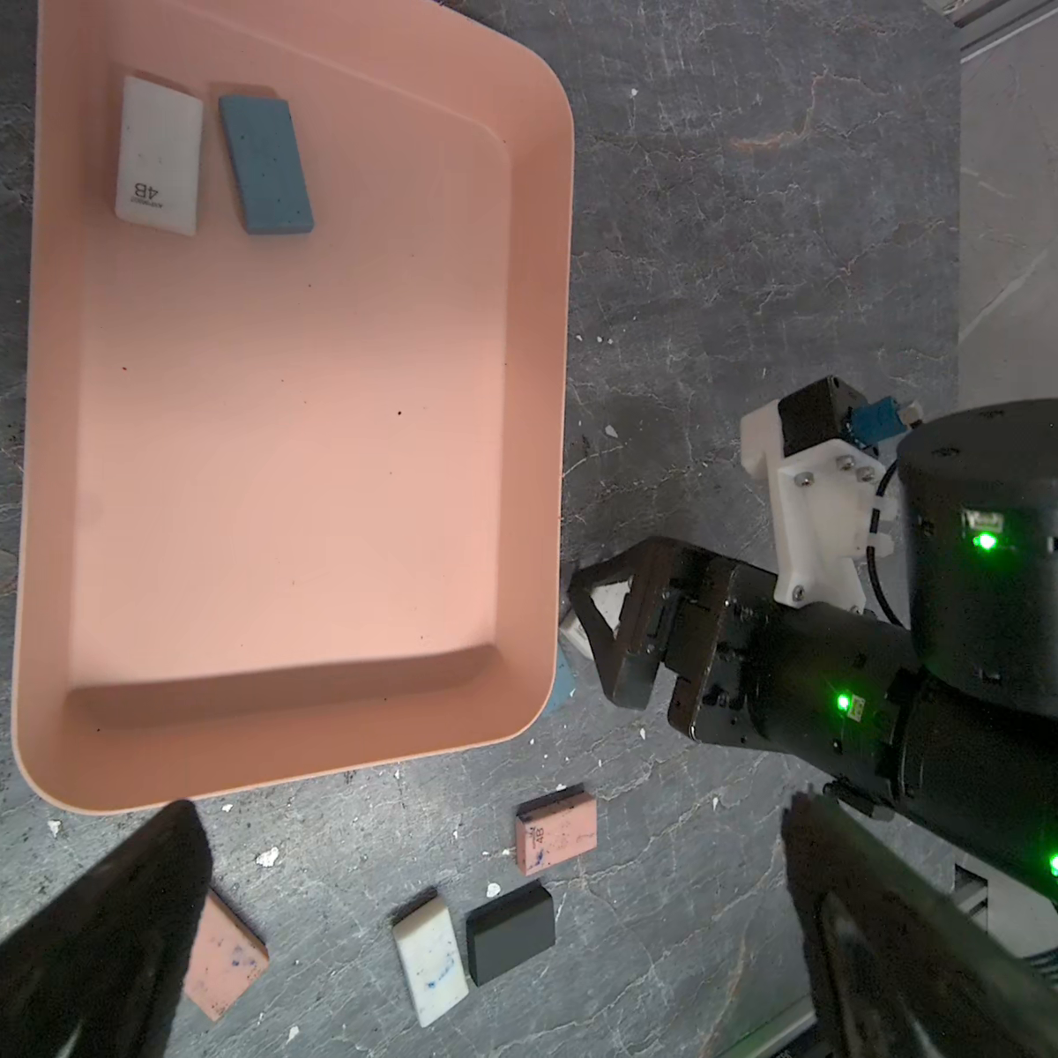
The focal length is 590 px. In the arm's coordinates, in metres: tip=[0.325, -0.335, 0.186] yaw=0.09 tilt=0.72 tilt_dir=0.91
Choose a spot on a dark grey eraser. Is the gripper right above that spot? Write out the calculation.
Dark grey eraser: pixel (510, 927)
Spot straight below the gripper: (289, 654)
Gap right in the image ≈ 0.101 m
Gap up in the image ≈ -0.131 m
Image right, in the arm's axes = (cos(yaw), sin(yaw)) = (cos(0.09), sin(0.09)) = (0.996, 0.090)
Image up, in the arm's axes = (-sin(yaw), cos(yaw)) = (-0.090, 0.996)
Move = gap right × image right + gap up × image up = 0.101 × (0.996, 0.090) + (-0.131) × (-0.090, 0.996) = (0.112, -0.121) m
Target = tip + move = (0.325, -0.335) + (0.112, -0.121) = (0.437, -0.456) m
Length of the move = √(0.112² + (-0.121)²) = 0.165 m
Lined up (within 0.02 m)? 0.165 ≥ 0.02, so no
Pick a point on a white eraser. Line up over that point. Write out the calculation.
White eraser: pixel (162, 115)
Spot straight below the gripper: (289, 654)
Gap right in the image ≈ -0.047 m
Gap up in the image ≈ 0.182 m
Image right, in the arm's axes = (cos(yaw), sin(yaw)) = (cos(0.09), sin(0.09)) = (0.996, 0.090)
Image up, in the arm's axes = (-sin(yaw), cos(yaw)) = (-0.090, 0.996)
Move = gap right × image right + gap up × image up = -0.047 × (0.996, 0.090) + 0.182 × (-0.090, 0.996) = (-0.063, 0.177) m
Target = tip + move = (0.325, -0.335) + (-0.063, 0.177) = (0.262, -0.158) m
Length of the move = √((-0.063)² + 0.177²) = 0.188 m
Lined up before the move (within 0.02 m)? 0.188 ≥ 0.02, so no
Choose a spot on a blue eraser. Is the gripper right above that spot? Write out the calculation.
Blue eraser: pixel (257, 119)
Spot straight below the gripper: (289, 654)
Gap right in the image ≈ -0.017 m
Gap up in the image ≈ 0.189 m
Image right, in the arm's axes = (cos(yaw), sin(yaw)) = (cos(0.09), sin(0.09)) = (0.996, 0.090)
Image up, in the arm's axes = (-sin(yaw), cos(yaw)) = (-0.090, 0.996)
Move = gap right × image right + gap up × image up = -0.017 × (0.996, 0.090) + 0.189 × (-0.090, 0.996) = (-0.034, 0.187) m
Target = tip + move = (0.325, -0.335) + (-0.034, 0.187) = (0.291, -0.148) m
Length of the move = √((-0.034)² + 0.187²) = 0.190 m
Lined up (within 0.02 m)? 0.190 ≥ 0.02, so no
